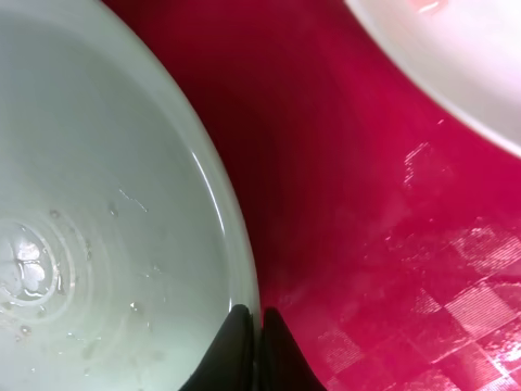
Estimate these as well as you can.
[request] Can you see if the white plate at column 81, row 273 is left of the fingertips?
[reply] yes
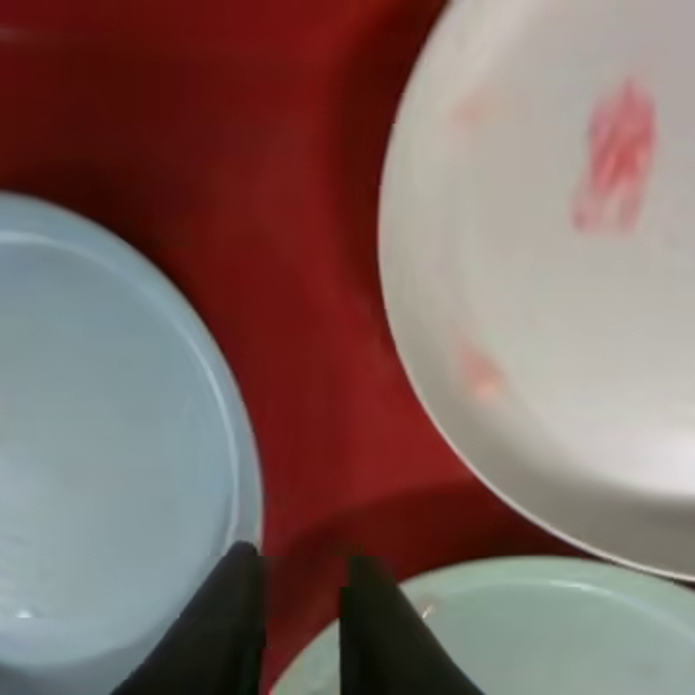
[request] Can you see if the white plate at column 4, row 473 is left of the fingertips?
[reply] yes
